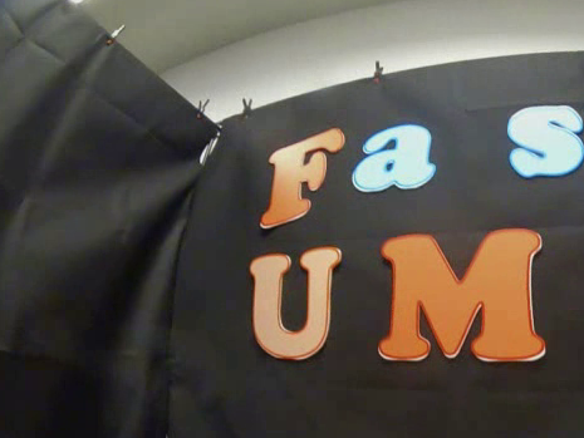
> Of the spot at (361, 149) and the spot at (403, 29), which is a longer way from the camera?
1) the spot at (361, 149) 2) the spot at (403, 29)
2
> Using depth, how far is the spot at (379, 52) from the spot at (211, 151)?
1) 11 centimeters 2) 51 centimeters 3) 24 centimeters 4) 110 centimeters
4
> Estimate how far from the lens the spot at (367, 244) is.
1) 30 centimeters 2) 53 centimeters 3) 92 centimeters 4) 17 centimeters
3
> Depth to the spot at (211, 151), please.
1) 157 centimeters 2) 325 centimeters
1
